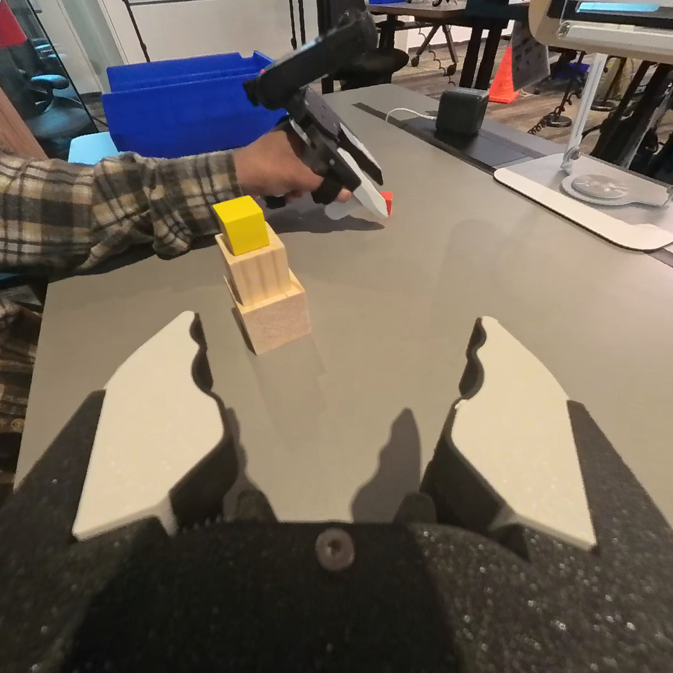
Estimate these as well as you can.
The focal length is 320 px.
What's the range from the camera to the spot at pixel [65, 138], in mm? 1805
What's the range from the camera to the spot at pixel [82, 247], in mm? 330
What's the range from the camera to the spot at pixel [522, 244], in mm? 353
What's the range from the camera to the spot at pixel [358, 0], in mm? 2174
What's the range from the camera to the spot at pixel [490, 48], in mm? 1975
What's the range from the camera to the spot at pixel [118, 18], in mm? 3376
